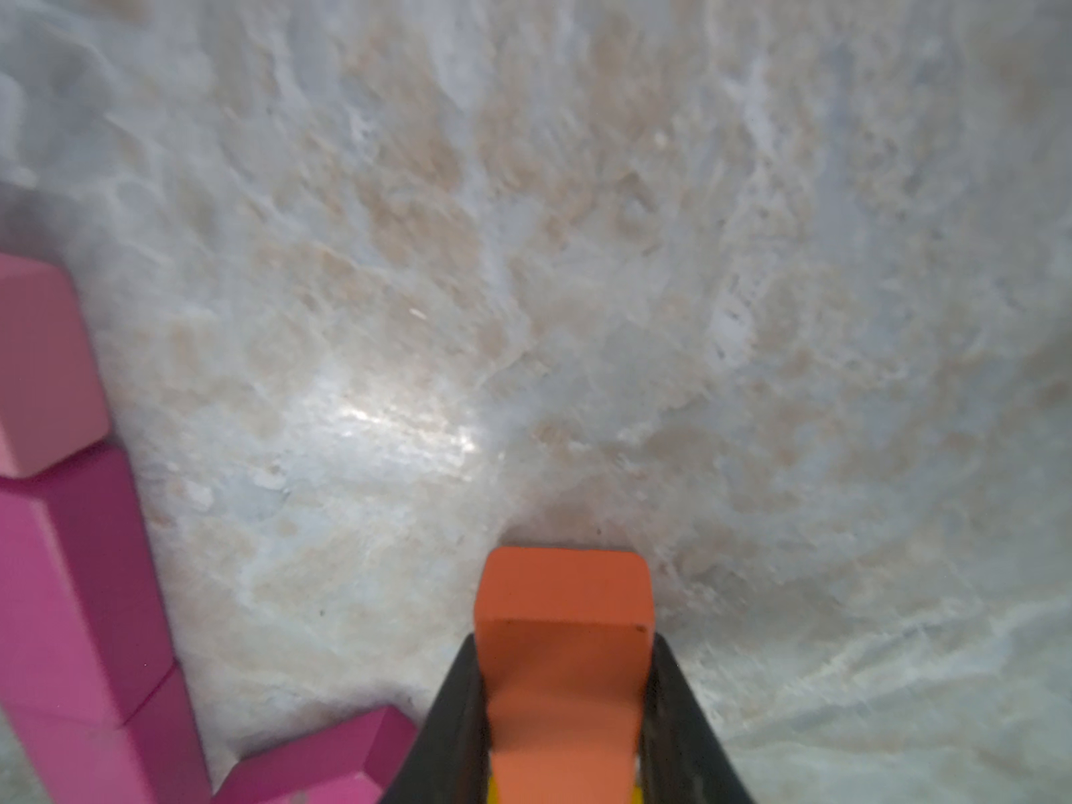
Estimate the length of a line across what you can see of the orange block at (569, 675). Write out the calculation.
Physical span ≈ 2.9 cm
Edge pixels: (482, 675), (647, 675)
Apparent span = 647 - 482 = 165 px
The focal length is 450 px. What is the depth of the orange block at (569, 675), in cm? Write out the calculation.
Distance from the camera = focal length × physical span / apparent span = 450 × 2.9 / 165 = 7.9 cm
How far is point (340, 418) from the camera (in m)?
0.080
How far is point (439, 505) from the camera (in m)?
0.087
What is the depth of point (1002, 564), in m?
0.085
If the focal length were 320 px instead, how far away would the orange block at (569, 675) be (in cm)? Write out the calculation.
Distance from the camera = focal length × physical span / apparent span = 320 × 2.9 / 165 = 5.6 cm
